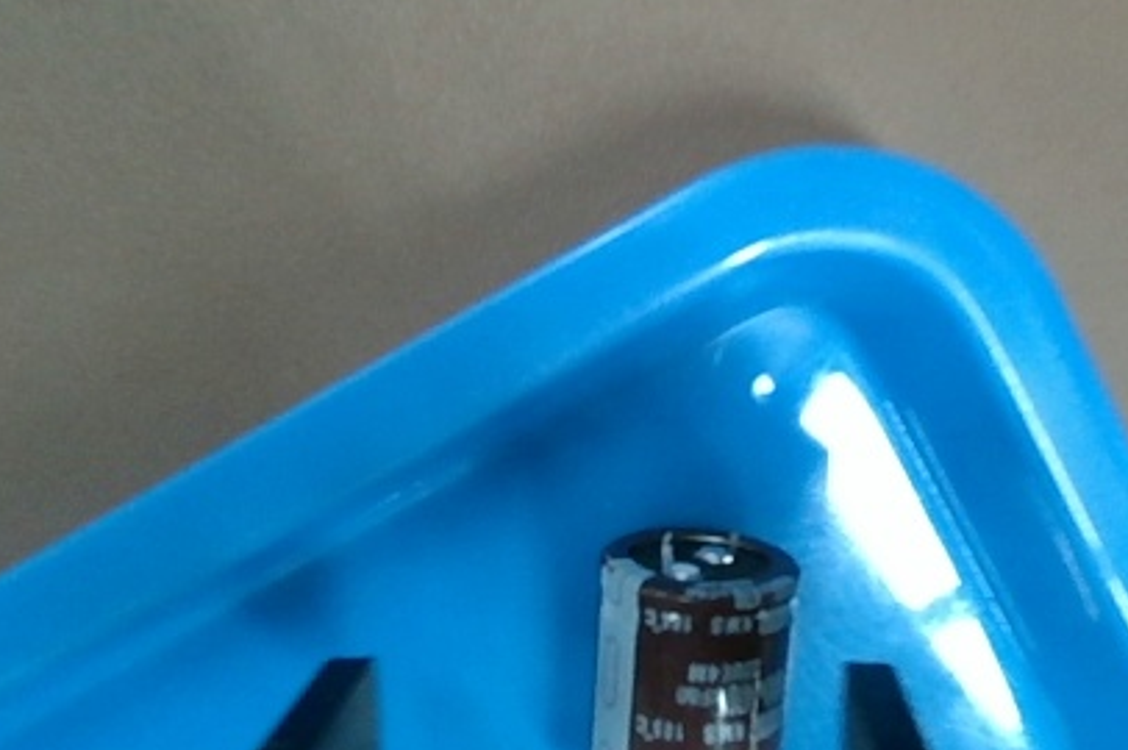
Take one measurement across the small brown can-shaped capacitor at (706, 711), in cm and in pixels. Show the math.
Real size ≈ 2.8 cm
Opposite edges: (592, 704), (783, 716)
Size in the image = √((783 - 592)² + (716 - 704)²) = 191 px
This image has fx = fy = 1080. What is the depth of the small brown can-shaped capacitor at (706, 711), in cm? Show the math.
Distance = focal length · real size / size in the image = 1080 · 2.8 / 191 = 15.8 cm
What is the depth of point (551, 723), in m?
0.178
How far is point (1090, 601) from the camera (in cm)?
15.5
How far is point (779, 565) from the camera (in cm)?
16.2
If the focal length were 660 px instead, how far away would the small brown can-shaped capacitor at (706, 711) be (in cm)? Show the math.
Distance = focal length · real size / size in the image = 660 · 2.8 / 191 = 9.7 cm
